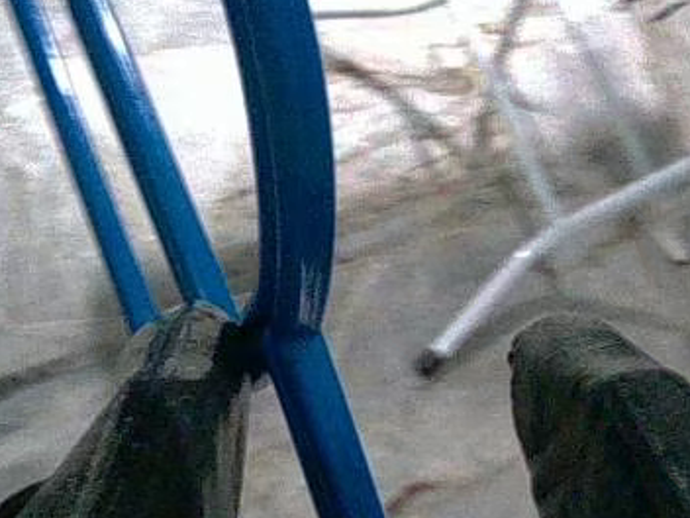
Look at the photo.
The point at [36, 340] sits 746 mm from the camera.
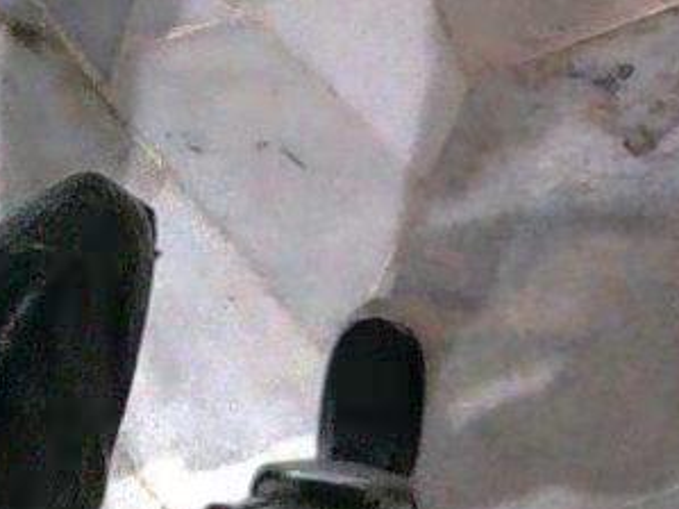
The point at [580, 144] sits 624 mm from the camera.
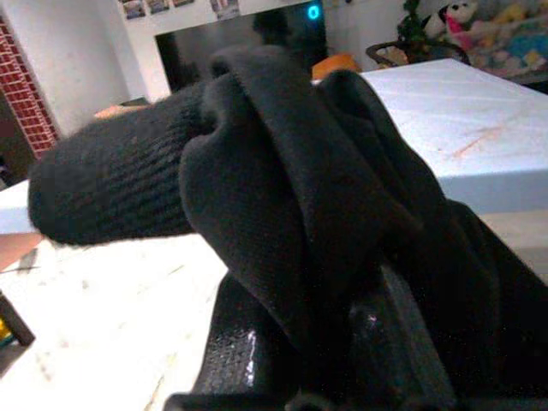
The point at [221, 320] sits 64 mm from the camera.
